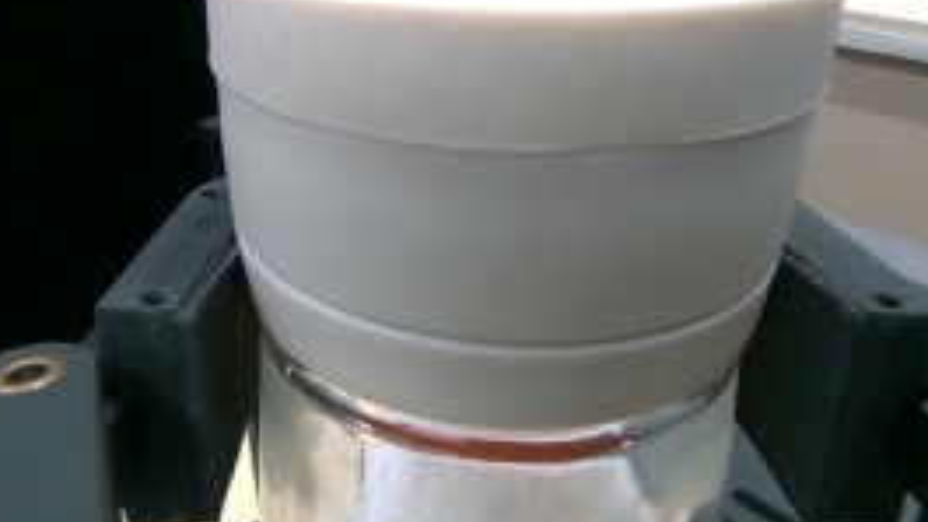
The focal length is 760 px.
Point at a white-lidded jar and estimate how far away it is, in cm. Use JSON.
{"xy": [523, 75], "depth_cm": 5.5}
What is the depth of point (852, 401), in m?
0.07
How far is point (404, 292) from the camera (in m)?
0.06
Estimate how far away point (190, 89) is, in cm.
148.8
